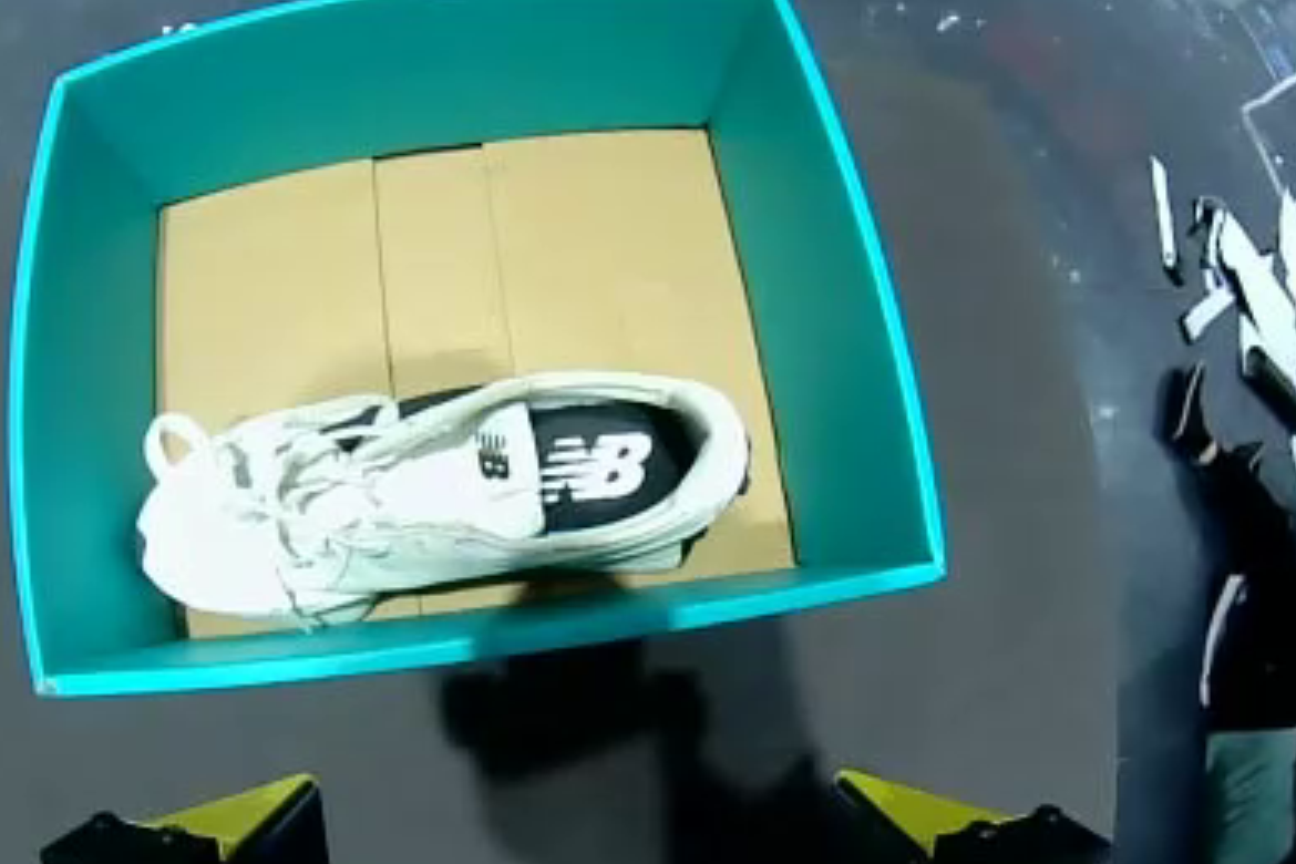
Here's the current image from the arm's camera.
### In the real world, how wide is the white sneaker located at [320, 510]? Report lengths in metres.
0.073 m

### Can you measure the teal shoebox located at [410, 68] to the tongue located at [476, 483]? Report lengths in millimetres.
230 mm

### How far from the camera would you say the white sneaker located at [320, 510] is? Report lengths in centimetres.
27.7 cm

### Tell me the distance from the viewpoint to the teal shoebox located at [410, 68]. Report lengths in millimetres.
301 mm

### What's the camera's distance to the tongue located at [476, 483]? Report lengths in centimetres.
27.1 cm

